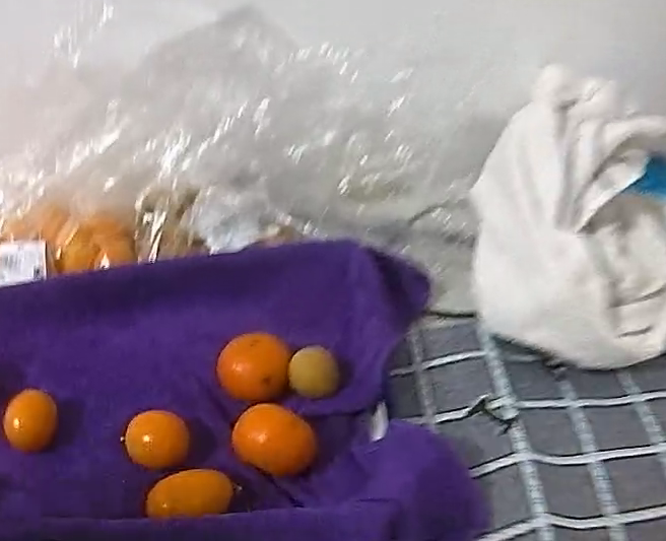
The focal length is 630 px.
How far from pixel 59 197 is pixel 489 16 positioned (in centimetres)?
39.4

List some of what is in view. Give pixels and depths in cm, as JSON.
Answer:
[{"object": "yellow-green fruit", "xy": [311, 372], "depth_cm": 32.8}, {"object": "purple towel", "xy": [151, 311], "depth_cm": 41.3}, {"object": "white cloth", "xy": [588, 250], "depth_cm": 32.7}]

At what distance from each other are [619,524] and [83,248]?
0.41m

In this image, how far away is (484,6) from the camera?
0.49 meters

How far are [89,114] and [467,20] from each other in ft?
1.06

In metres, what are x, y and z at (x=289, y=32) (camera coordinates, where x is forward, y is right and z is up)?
(0.495, -0.031, 0.199)

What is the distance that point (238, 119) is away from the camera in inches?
18.80

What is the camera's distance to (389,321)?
35.0cm

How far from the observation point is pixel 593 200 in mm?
355

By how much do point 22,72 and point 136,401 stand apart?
320 millimetres

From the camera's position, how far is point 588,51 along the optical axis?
1.704ft

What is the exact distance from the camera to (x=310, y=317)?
0.40 m

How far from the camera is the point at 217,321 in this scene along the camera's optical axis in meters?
0.41

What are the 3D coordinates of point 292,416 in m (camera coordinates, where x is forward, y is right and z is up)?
(0.290, -0.019, -0.069)

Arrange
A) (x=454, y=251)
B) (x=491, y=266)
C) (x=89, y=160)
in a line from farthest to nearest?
(x=89, y=160) > (x=454, y=251) > (x=491, y=266)

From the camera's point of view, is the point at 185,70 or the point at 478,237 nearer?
the point at 478,237

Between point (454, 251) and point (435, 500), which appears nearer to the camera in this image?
point (435, 500)

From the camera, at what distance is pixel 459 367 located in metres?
0.35
